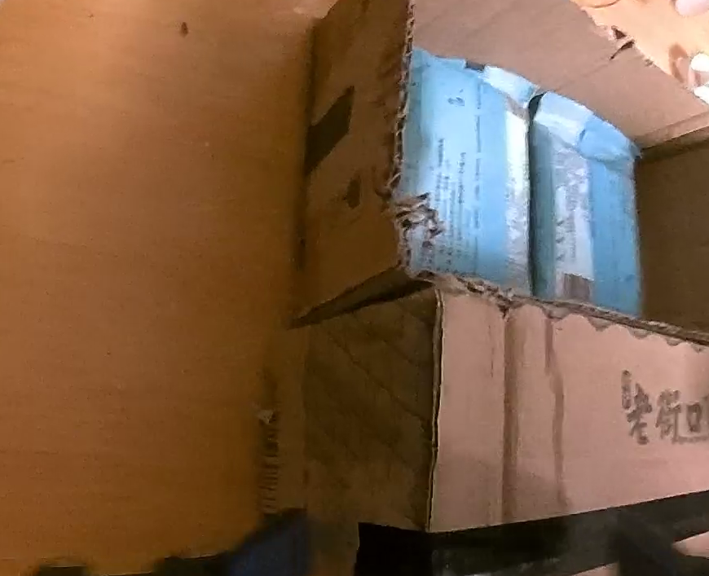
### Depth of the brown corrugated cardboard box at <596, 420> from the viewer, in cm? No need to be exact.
16 centimetres

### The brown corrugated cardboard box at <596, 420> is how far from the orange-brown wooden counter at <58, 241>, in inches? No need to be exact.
7 inches

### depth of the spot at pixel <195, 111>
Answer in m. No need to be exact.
0.21 metres

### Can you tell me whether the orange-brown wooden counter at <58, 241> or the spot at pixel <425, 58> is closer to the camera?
the orange-brown wooden counter at <58, 241>

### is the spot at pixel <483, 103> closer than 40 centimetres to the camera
yes

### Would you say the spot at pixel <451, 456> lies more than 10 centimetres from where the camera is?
yes

